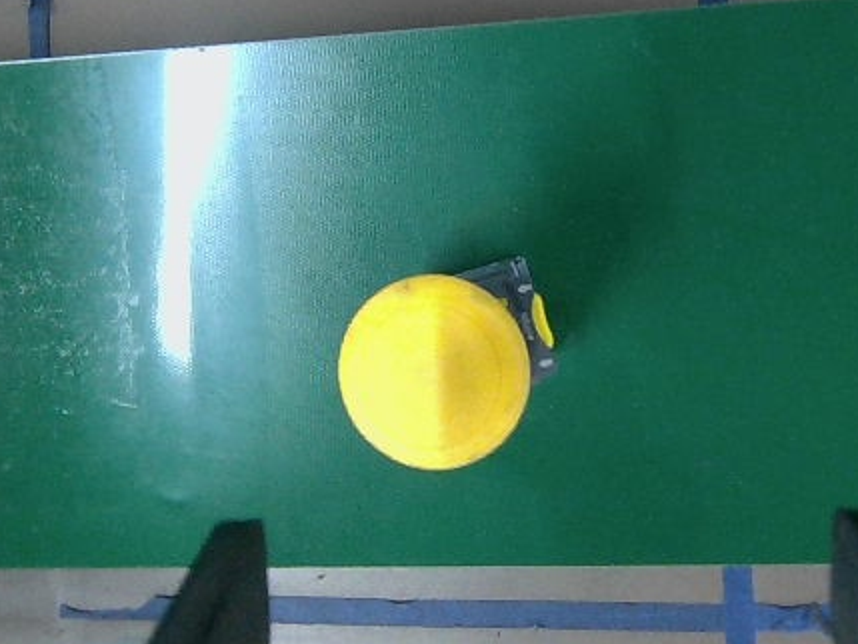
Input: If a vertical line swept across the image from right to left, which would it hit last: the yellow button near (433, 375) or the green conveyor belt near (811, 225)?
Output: the yellow button
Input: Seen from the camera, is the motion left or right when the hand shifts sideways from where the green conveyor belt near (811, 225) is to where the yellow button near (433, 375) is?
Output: left
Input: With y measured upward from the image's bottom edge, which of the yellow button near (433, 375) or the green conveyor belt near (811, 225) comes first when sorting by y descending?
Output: the green conveyor belt
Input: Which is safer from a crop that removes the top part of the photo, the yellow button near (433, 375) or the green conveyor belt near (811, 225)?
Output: the yellow button
